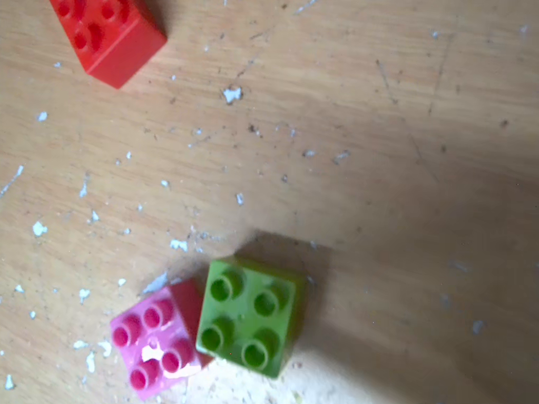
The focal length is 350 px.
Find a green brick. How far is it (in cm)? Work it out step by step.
Pixel: (253, 305)
Edge pixels: (236, 363), (264, 265)
Size in the image = √((264 − 236)² + (363 − 265)²) = 102 px
True size ≈ 3.3 cm
Distance from the camera = focal length × true size ÷ size in the image = 350 × 3.3 ÷ 102 = 11.3 cm
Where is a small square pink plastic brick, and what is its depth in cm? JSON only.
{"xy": [154, 332], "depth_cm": 13.4}
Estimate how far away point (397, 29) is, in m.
0.123
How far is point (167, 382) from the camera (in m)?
0.133
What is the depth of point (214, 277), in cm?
12.0
